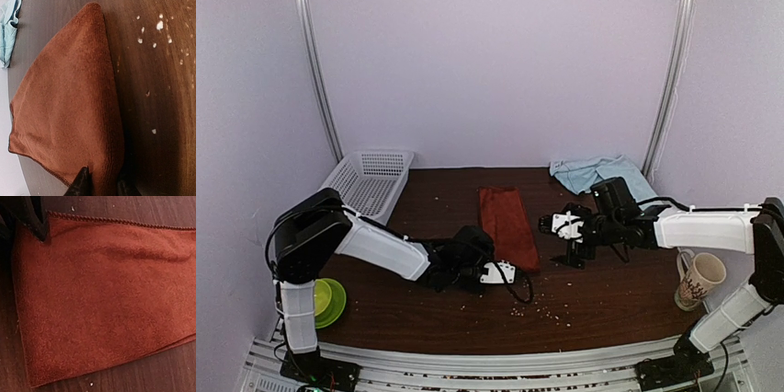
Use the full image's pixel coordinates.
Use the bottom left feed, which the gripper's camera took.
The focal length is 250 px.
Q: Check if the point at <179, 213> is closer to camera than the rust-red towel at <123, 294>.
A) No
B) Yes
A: A)
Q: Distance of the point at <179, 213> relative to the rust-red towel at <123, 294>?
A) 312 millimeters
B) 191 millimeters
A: B)
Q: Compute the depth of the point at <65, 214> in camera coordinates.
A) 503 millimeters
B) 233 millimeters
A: B)
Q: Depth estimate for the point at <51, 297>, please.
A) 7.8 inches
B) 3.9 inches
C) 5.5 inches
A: A)
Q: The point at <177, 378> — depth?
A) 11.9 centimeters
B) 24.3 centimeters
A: B)
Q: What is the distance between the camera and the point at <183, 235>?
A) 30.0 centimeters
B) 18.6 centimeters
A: A)
